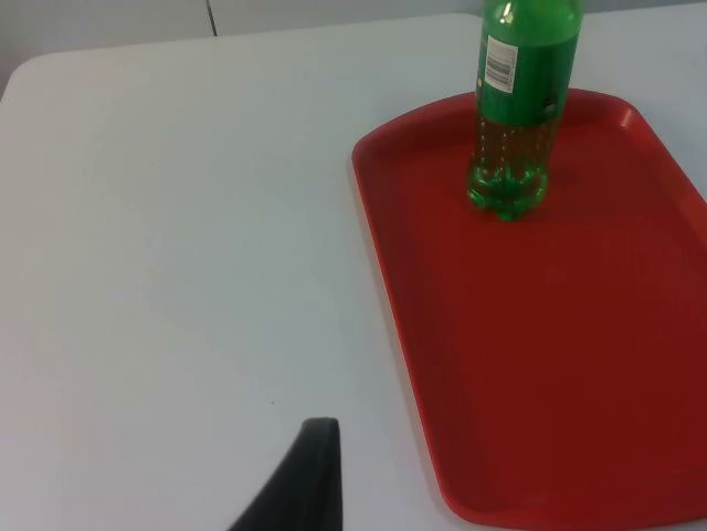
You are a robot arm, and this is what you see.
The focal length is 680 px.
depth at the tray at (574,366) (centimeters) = 45.0
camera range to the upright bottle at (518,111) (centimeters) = 45.3
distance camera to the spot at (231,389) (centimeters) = 45.0
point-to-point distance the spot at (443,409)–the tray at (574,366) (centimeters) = 9.5
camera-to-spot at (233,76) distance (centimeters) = 68.2
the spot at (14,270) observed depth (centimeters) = 52.5
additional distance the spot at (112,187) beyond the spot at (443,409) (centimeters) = 15.1
